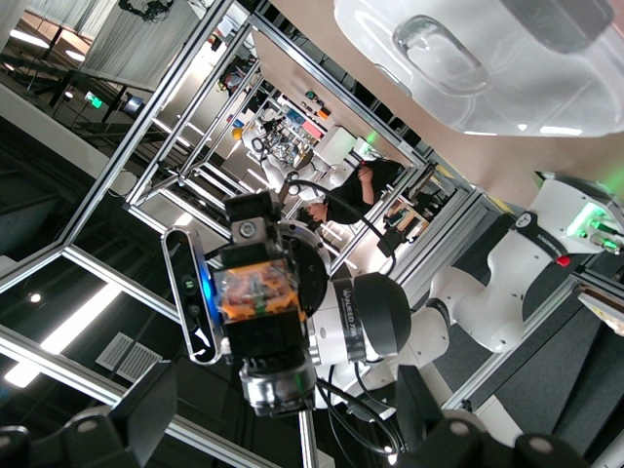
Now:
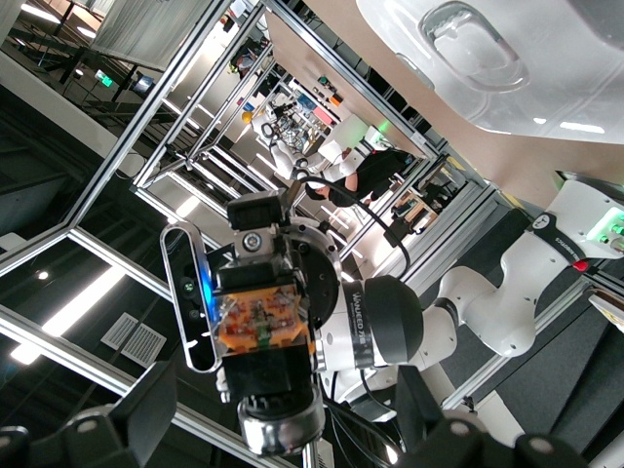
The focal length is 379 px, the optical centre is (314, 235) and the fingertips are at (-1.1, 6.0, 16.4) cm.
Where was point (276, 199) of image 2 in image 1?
[267, 194]
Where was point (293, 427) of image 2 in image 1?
[289, 382]
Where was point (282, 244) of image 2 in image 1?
[273, 231]
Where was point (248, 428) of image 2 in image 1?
[247, 387]
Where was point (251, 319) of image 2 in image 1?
[249, 290]
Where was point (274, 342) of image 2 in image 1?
[269, 310]
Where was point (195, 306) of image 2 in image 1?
[195, 304]
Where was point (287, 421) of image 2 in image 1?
[282, 378]
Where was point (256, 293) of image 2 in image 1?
[253, 268]
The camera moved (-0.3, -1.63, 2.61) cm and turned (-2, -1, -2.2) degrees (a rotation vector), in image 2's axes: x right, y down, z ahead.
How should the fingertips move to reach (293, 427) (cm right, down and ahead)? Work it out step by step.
In image 1: (289, 382)
Lens distortion: small
With the camera's turn undone = (289, 382) rotated by (2, 1, 2.2) degrees = (291, 366)
Shift in y = 366 - 427 = -61 px
Pixels from centre = 366 - 235 = 131 px
Depth = (focal length · move down - pixels from centre · move ahead) / shift = (379 · (-1.63) - 131 · 2.61) / (-61) = (-617.77 - 341.91) / (-61) = -959.68 / (-61) = 15.7 cm
Right of the camera = (x - centre x) · depth / focal length = (293 - 314) · 15.7 / 379 = -0.9 cm
Down from the camera = (y - centre y) · depth / focal length = (427 - 235) · 15.7 / 379 = 8.0 cm
From the fingertips = (right, down, depth) - fingertips = (-0.9, 8.0, 15.7) - (-1.1, 6.0, 16.4) = (0.2, 2.0, -0.7) cm
Would the fingertips close on that exact spot? no
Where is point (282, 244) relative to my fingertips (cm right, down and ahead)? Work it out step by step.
In image 1: (273, 231)
Lens distortion: small
With the camera's turn undone = (273, 231) rotated by (2, 1, 2.2) degrees = (280, 216)
Shift in y = 216 - 244 = -28 px
Pixels from centre = 216 - 235 = -19 px
Depth = (focal length · move down - pixels from centre · move ahead) / shift = (379 · (-1.63) - (-19) · 2.61) / (-28) = (-617.77 - (-49.59)) / (-28) = -568.18 / (-28) = 20.3 cm
Right of the camera = (x - centre x) · depth / focal length = (282 - 314) · 20.3 / 379 = -1.7 cm
Down from the camera = (y - centre y) · depth / focal length = (244 - 235) · 20.3 / 379 = 0.5 cm
From the fingertips = (right, down, depth) - fingertips = (-1.7, 0.5, 20.3) - (-1.1, 6.0, 16.4) = (-0.6, -5.5, 3.9) cm
Would the fingertips close on that exact spot? no
